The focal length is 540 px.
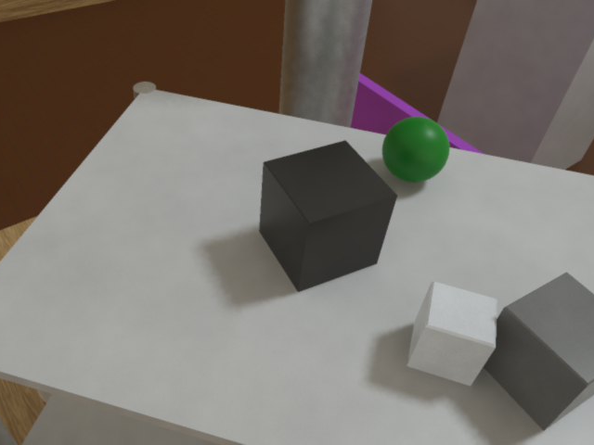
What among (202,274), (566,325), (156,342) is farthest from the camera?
(202,274)

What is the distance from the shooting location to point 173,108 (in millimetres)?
381

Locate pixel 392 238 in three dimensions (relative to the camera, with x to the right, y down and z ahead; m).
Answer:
(0.053, 0.009, 0.308)

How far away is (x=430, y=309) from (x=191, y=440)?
0.199m

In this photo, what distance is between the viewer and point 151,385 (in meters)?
0.232

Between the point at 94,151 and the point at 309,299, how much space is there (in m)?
0.174

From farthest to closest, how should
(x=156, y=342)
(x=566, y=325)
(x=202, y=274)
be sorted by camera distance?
(x=202, y=274) > (x=156, y=342) > (x=566, y=325)

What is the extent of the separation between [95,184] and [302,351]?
163 millimetres

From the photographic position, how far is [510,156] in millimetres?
2094

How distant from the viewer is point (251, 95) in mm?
2580

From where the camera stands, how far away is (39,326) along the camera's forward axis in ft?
0.808

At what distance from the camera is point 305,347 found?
25.3cm

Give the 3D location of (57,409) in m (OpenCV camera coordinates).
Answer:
(-0.160, 0.125, 0.352)

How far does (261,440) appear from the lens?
8.66 inches

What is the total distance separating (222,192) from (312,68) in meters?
0.161

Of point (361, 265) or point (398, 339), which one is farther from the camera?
point (361, 265)

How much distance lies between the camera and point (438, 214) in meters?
0.326

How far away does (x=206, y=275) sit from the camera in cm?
27.7

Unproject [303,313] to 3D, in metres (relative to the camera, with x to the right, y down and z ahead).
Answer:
(0.003, 0.045, 0.266)

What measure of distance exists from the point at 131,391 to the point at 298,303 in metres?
0.089

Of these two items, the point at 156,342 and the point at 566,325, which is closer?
the point at 566,325

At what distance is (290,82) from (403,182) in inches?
6.24
